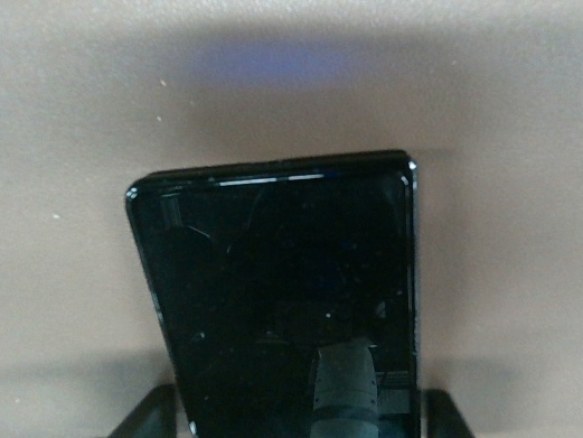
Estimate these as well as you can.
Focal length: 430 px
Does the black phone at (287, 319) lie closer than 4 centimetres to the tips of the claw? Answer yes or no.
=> No.
